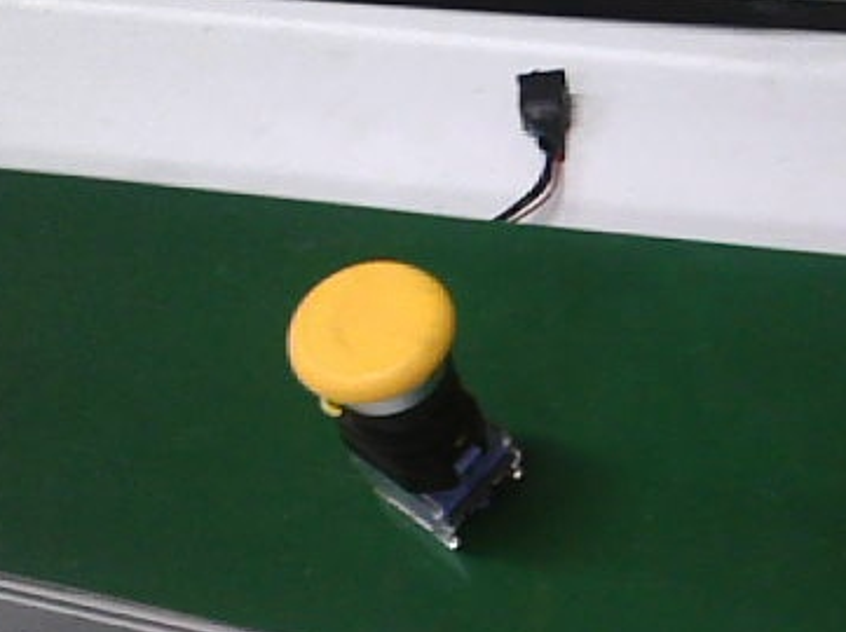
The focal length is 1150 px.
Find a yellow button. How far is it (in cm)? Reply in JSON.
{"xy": [371, 333], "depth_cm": 23.5}
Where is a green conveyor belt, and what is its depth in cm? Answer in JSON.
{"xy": [830, 485], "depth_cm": 29.6}
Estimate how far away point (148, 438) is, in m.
0.34
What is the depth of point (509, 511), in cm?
30.8
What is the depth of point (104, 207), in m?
0.40
